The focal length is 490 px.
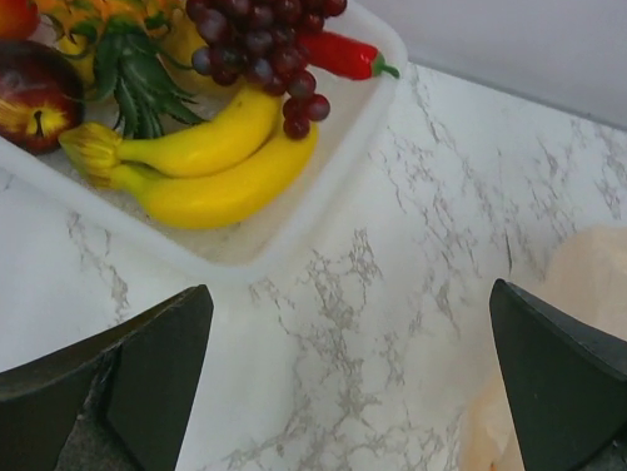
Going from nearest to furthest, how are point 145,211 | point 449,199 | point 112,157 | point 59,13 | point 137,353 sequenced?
1. point 137,353
2. point 59,13
3. point 112,157
4. point 145,211
5. point 449,199

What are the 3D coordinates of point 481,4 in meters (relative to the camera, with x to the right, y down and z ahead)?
(0.173, -0.239, 0.491)

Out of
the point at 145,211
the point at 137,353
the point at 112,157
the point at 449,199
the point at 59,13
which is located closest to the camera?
the point at 137,353

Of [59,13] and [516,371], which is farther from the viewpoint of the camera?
[59,13]

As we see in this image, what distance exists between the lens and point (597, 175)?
0.548m

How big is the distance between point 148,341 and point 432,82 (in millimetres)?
498

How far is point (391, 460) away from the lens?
14.20 inches

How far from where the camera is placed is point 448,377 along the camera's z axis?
399mm

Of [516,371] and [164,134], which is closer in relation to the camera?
[516,371]

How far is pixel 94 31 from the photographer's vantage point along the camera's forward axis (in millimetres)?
313

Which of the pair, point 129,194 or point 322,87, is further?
point 322,87

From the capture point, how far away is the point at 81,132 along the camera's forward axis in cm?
34.1

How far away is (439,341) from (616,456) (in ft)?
1.132

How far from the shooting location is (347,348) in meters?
0.388

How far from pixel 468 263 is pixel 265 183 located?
213mm

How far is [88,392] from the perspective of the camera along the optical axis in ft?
0.284

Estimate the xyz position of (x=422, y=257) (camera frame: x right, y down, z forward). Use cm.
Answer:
(9.9, 2.0, 44.0)

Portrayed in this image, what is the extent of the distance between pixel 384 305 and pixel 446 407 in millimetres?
96

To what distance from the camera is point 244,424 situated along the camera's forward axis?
0.347 metres

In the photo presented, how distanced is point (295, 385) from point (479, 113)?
0.361 meters

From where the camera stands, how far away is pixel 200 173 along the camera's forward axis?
344mm

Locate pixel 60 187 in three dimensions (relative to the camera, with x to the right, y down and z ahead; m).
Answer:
(-0.137, -0.026, 0.277)

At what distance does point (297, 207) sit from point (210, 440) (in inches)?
6.71
